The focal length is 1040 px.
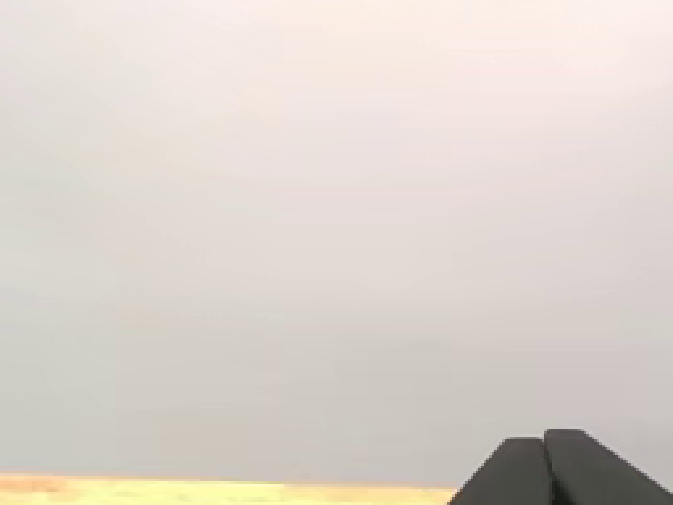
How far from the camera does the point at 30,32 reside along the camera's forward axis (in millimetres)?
978

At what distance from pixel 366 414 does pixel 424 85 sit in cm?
33.6

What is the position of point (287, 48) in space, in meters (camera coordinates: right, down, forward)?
(-0.042, -0.185, 0.959)

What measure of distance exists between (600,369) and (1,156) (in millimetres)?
613

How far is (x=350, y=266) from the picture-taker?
39.75 inches

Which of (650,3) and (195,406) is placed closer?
(650,3)

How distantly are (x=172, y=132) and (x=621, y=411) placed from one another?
1.703ft

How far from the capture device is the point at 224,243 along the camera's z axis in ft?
3.330

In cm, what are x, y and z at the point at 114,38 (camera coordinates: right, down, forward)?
(-19.9, -19.4, 97.2)

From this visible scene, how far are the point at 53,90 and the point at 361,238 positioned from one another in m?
0.314

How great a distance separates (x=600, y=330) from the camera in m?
1.002

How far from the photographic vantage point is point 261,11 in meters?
0.952

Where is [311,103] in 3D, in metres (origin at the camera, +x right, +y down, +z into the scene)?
(-0.021, -0.137, 0.970)

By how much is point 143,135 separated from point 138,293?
6.16 inches

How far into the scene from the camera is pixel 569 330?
100.5 cm

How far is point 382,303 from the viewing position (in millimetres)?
1017

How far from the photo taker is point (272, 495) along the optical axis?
50.2cm

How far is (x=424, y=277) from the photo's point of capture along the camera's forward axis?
1.006 metres

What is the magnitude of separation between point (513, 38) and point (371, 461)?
449 mm
